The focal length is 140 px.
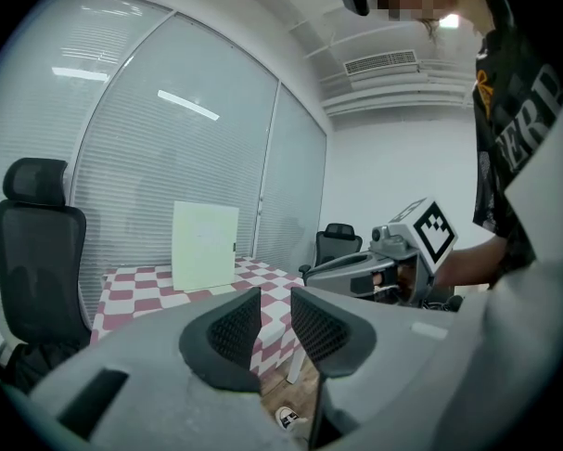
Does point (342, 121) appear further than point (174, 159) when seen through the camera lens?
Yes

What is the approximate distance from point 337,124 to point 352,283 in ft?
8.773

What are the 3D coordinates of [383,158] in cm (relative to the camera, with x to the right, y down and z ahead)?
(141.3, -91.4, 157.6)

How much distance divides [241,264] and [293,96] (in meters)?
1.711

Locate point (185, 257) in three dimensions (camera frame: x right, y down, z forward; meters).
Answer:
(-0.336, 0.114, 0.424)

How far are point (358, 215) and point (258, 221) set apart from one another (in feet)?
4.389

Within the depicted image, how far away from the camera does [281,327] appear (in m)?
0.351

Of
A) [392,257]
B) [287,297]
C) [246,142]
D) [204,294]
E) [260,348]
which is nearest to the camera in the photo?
[392,257]

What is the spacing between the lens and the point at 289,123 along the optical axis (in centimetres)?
118.4

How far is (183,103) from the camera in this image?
50.6 cm

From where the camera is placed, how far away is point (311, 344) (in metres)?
0.076

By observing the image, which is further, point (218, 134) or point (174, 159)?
point (218, 134)

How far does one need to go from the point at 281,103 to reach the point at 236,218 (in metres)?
1.249

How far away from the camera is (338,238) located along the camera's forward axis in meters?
1.521

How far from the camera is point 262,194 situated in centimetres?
104.0

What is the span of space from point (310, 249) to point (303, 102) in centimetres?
180.1

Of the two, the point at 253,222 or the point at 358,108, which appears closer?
the point at 253,222

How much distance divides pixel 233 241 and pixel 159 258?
0.444 meters

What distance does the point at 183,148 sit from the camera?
0.583 m

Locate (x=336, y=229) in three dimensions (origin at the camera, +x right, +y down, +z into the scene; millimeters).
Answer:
(628, 50, 1553)

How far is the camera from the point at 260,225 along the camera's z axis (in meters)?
1.069

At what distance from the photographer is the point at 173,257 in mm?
400

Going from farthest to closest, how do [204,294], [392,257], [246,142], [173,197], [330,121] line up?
1. [330,121]
2. [246,142]
3. [173,197]
4. [204,294]
5. [392,257]
